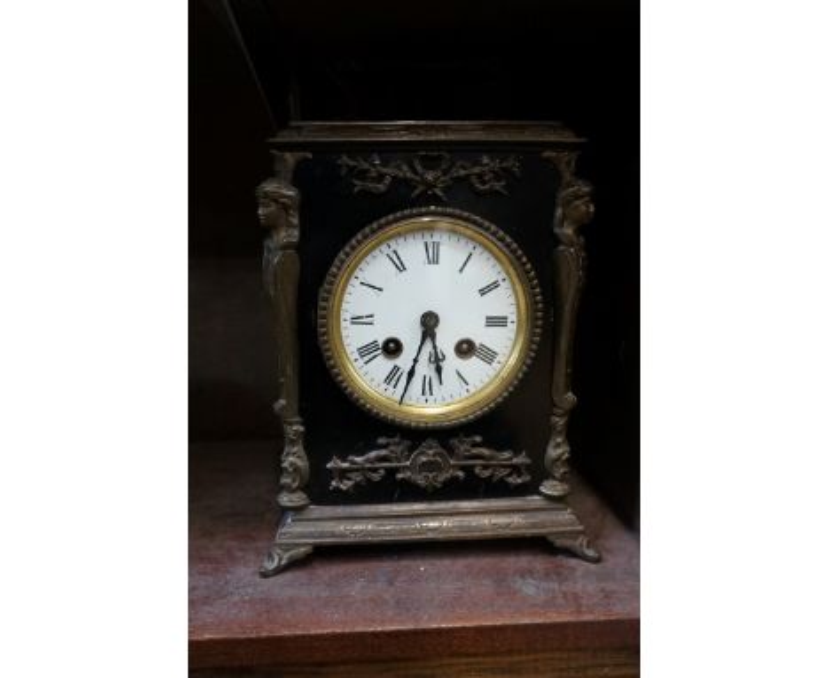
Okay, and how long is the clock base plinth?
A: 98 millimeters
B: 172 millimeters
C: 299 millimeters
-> B: 172 millimeters
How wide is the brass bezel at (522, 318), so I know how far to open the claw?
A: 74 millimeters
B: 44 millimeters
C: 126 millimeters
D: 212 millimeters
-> C: 126 millimeters
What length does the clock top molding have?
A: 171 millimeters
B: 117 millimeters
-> A: 171 millimeters
